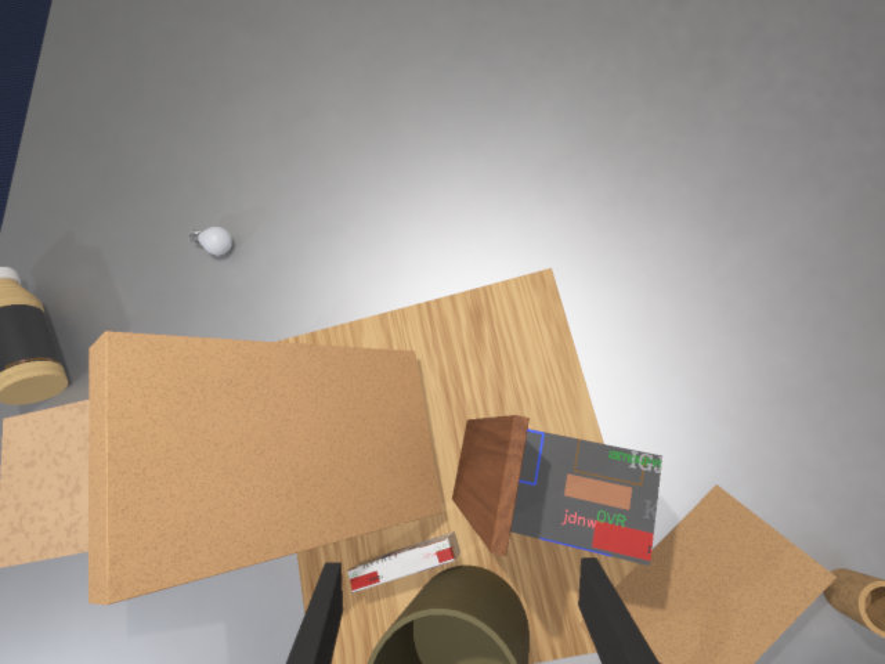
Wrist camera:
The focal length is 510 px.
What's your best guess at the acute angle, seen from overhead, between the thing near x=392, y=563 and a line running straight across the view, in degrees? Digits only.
18
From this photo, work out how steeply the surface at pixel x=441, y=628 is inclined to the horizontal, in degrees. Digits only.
0
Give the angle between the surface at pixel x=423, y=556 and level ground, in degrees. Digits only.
0
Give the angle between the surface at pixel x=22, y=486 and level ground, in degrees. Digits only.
0
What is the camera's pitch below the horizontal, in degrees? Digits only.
73
